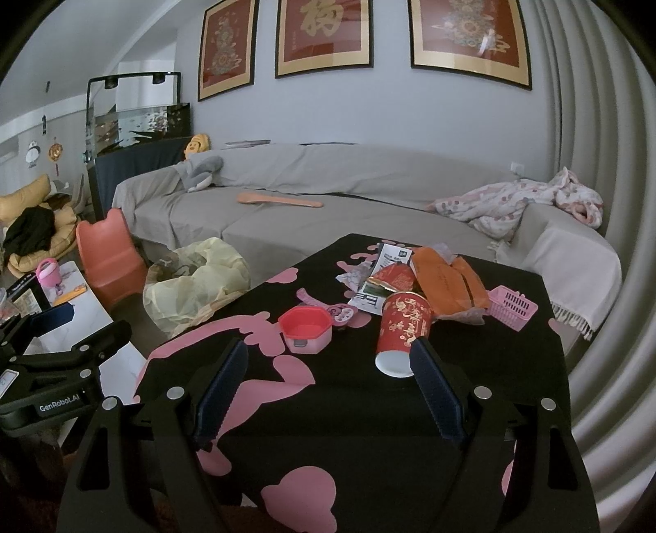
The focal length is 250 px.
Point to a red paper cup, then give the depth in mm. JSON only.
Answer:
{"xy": [404, 328], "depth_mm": 258}

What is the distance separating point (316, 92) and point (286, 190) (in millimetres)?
696

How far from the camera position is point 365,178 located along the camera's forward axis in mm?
1188

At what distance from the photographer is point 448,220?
3.153 ft

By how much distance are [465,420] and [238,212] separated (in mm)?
1154

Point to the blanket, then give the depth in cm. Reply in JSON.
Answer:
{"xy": [521, 201], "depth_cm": 67.2}

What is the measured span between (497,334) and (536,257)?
0.329 meters

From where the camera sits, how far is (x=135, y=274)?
903mm

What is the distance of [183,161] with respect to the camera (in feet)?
5.638

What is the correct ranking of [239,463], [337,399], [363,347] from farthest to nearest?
[363,347] > [337,399] > [239,463]

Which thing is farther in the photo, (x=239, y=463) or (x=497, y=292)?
(x=497, y=292)

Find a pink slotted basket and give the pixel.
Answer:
(515, 306)

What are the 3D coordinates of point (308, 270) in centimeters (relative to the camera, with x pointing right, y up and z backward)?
(-4.1, 1.1, -52.2)

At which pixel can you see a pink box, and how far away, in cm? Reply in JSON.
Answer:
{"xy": [306, 328], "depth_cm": 32.5}

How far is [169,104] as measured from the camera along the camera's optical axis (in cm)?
178.9

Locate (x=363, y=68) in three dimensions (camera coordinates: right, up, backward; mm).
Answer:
(205, 1221, -1117)

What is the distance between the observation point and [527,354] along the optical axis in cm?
26.0

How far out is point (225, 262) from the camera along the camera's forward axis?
517mm

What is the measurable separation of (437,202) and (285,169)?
86.6 centimetres

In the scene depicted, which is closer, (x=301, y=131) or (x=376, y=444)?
(x=376, y=444)

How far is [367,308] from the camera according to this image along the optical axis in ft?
1.220

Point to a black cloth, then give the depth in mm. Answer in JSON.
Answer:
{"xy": [369, 431], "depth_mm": 204}

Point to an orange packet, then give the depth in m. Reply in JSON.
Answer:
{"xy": [447, 283], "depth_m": 0.336}
